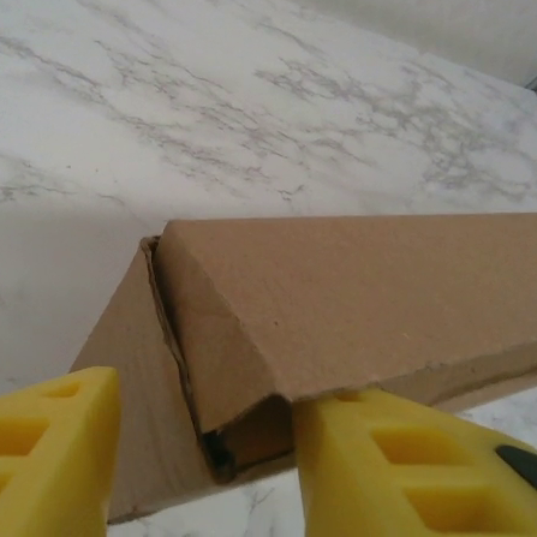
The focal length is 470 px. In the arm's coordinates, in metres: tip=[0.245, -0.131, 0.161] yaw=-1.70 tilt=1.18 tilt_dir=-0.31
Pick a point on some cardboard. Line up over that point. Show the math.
Cardboard: at (233, 321)
Spot straight below the gripper: (208, 393)
Error right in the image ≈ -0.002 m
Error up in the image ≈ 0.009 m
Image right, in the arm's axes = (cos(yaw), sin(yaw)) = (cos(-1.70), sin(-1.70)) = (-0.129, -0.992)
Image up, in the arm's axes = (-sin(yaw), cos(yaw)) = (0.992, -0.129)
Move = error right × image right + error up × image up = -0.002 × (-0.129, -0.992) + 0.009 × (0.992, -0.129) = (0.009, 0.001) m
Goal = tip + move = (0.245, -0.131) + (0.009, 0.001) = (0.254, -0.130) m
Length of the move = √(0.009² + 0.001²) = 0.009 m
Lined up before moving (within 0.02 m)? 0.009 < 0.02, so yes
